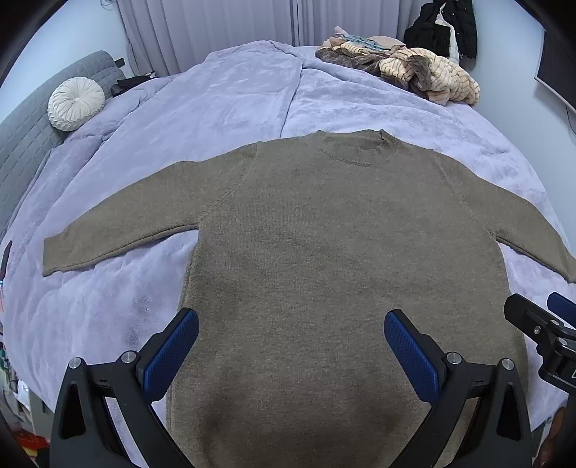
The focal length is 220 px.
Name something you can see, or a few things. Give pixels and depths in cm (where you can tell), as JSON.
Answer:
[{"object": "grey quilted headboard", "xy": [25, 133]}, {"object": "pale lavender plush blanket", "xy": [234, 94], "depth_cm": 48.4}, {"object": "round white pleated cushion", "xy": [75, 103]}, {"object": "brown-olive knitted sweater", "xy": [306, 234], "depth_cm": 24.9}]

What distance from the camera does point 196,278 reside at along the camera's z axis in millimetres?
200

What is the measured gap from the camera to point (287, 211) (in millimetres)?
266

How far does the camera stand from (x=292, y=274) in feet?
0.736

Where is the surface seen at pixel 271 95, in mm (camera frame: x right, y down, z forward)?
(-50, -391, 483)

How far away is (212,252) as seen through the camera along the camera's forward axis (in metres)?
0.233

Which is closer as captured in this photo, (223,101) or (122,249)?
(122,249)

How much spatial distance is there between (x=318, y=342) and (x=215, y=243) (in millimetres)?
150

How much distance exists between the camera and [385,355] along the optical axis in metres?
0.173

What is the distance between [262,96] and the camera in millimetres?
478

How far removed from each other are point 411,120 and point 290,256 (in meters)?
0.416

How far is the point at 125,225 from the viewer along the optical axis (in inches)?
10.34

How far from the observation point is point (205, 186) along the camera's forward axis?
0.986 feet

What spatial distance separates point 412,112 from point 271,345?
0.533 meters

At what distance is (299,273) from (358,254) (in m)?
0.068

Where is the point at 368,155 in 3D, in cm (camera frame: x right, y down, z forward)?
(12.8, -14.7, 32.7)

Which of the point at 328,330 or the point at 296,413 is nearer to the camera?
the point at 296,413

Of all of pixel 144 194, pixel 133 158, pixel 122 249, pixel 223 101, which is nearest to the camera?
pixel 122 249
